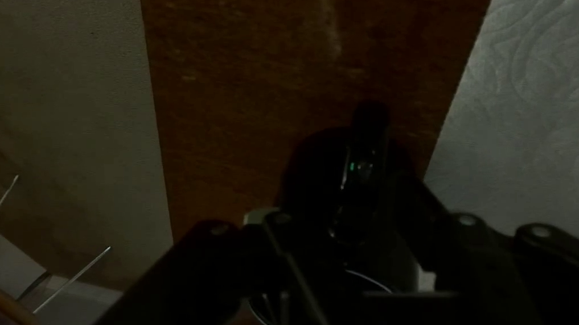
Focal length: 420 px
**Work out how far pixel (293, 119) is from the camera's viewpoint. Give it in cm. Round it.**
25

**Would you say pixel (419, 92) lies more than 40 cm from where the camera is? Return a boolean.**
false

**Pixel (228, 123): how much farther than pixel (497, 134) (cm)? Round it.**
4

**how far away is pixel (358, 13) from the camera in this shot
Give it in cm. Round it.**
20

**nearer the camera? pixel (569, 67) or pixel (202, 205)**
pixel (569, 67)

